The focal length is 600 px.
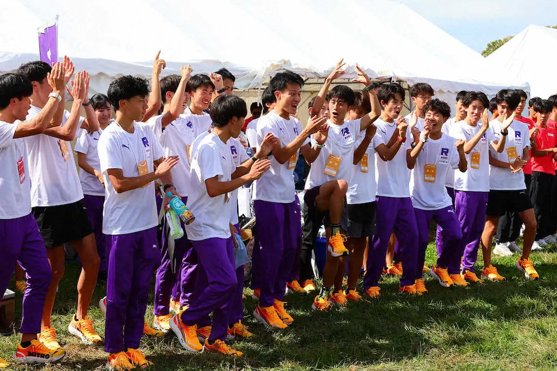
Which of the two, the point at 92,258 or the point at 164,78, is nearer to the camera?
the point at 92,258

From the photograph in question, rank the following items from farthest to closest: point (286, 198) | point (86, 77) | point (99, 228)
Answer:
point (99, 228) > point (286, 198) > point (86, 77)

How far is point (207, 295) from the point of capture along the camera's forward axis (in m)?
4.20

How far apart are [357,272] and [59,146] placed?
292 centimetres

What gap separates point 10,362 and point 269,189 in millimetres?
2238

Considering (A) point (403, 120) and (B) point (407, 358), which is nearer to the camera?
(B) point (407, 358)

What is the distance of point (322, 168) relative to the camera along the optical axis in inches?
212

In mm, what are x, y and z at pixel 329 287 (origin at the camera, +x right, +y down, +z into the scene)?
(465, 926, 5478)

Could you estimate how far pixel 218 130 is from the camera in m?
4.26

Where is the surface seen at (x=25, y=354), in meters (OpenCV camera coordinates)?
(-1.70, 1.14, 4.06)

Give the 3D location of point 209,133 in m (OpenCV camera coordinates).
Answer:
(-0.50, -0.38, 4.32)

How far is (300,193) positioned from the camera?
6.80 m

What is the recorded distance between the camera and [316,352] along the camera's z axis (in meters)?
4.36

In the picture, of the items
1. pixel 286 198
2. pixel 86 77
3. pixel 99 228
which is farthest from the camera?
pixel 99 228

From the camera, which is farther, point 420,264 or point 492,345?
point 420,264

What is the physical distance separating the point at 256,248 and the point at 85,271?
1.36 meters

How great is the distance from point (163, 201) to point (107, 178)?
0.51 m

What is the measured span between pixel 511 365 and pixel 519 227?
4.30m

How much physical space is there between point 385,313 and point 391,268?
1.68m

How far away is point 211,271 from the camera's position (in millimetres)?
4155

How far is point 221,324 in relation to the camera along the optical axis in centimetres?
430

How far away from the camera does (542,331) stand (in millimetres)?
4765

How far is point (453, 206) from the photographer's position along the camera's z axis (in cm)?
682
